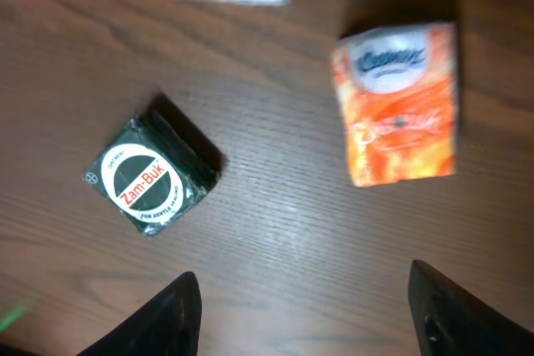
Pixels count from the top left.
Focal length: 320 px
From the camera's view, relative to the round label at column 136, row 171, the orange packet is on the right.
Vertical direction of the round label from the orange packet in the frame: down
